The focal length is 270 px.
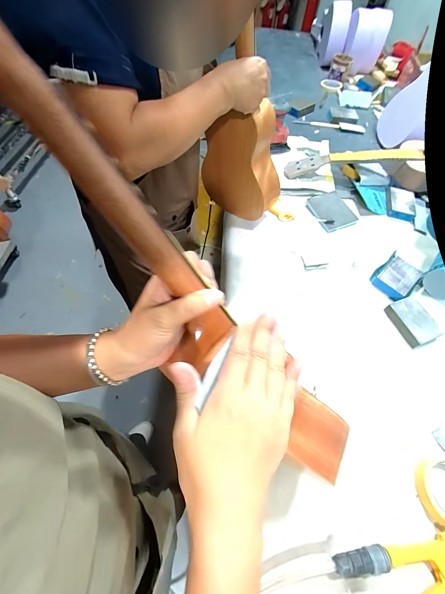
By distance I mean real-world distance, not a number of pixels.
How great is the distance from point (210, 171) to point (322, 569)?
0.76m

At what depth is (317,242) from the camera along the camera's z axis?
676 mm

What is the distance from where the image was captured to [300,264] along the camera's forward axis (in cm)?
63.8

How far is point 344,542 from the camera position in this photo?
14.92 inches

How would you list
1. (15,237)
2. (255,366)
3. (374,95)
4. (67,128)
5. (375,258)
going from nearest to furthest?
(67,128) → (255,366) → (375,258) → (374,95) → (15,237)

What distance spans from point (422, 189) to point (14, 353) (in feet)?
3.23

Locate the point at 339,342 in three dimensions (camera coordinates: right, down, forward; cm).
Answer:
(24.3, 9.5, 55.4)

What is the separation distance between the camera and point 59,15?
341mm

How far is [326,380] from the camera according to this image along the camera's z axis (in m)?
0.52

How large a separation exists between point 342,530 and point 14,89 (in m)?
0.58

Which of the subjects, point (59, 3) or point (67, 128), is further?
point (59, 3)

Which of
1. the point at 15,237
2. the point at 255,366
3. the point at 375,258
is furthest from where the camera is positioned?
the point at 15,237

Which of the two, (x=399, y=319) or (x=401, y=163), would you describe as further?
(x=401, y=163)

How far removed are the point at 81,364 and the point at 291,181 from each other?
2.539ft

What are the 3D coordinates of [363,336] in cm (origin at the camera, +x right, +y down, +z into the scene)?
(29.7, 8.3, 56.3)

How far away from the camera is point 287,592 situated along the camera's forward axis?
352 millimetres

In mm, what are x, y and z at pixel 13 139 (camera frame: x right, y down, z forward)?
(-1476, -1106, 1876)

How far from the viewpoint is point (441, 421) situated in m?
0.48

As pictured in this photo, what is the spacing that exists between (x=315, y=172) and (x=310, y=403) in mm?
705

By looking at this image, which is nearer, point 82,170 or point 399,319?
point 82,170

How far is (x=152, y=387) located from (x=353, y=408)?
921 millimetres

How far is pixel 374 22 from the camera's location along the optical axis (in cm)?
100.1

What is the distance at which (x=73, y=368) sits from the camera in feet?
0.84
